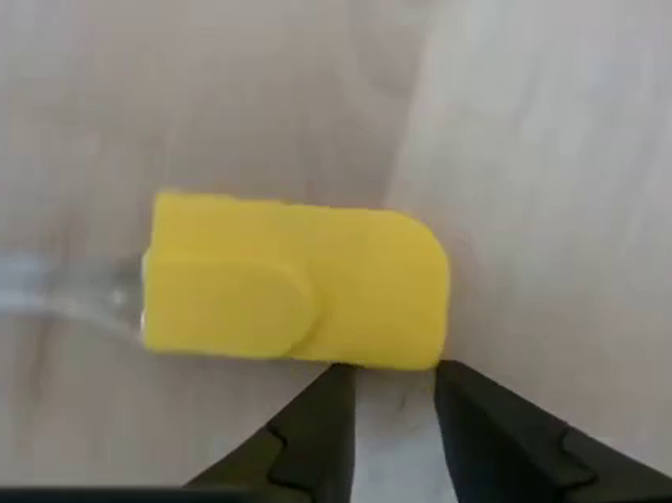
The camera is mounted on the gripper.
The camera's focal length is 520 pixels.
### In the wrist image, what vertical offset does the small yellow-headed spatula at (272, 280) have from the end effector's pointing axis, in inches? Roughly is fine. Answer in JSON. Positive means down.
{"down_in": -1}

### How far must the arm move sideways so the gripper is aligned with the small yellow-headed spatula at (272, 280), in inches? Roughly is fine. Answer in JSON. Use signs: + is right.
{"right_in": -1}

